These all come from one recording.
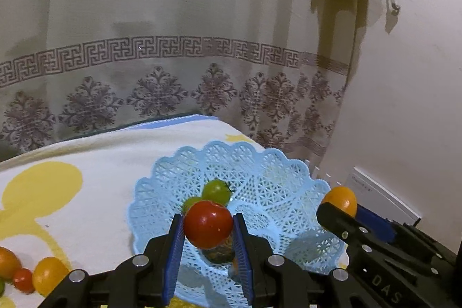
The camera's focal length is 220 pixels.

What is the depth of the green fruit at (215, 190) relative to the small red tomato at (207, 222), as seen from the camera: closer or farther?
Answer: farther
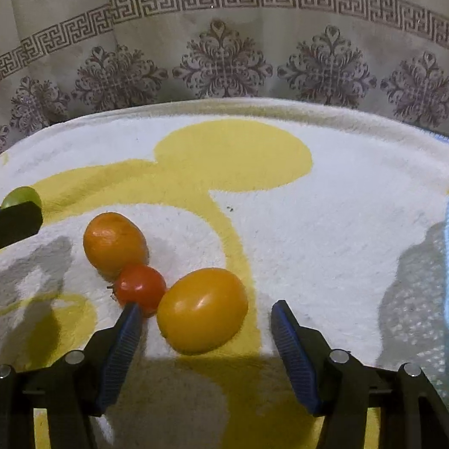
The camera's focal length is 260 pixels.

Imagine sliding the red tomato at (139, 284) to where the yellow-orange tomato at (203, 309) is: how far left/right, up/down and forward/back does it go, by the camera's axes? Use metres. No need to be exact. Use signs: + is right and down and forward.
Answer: (+0.03, +0.01, -0.02)
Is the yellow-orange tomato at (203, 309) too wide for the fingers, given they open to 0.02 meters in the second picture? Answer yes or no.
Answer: Yes.
